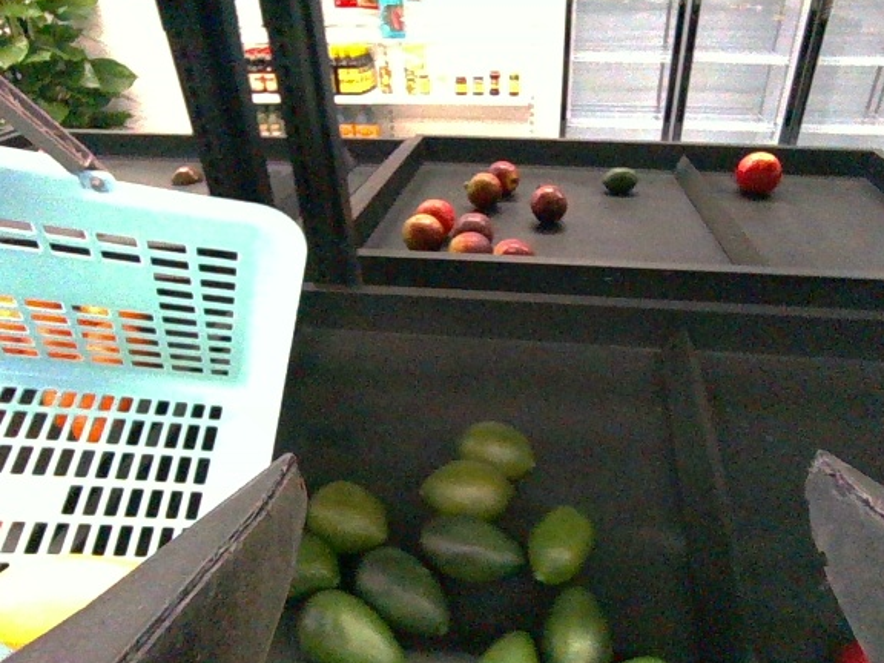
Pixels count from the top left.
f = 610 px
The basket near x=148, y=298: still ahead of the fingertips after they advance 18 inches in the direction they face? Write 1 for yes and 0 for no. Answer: 0
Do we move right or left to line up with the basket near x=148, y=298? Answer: left
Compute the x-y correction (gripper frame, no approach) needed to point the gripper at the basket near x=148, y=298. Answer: left 10.0 inches, down 4.9 inches
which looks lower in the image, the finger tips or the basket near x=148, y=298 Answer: the finger tips
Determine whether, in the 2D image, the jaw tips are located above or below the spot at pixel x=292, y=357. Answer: below
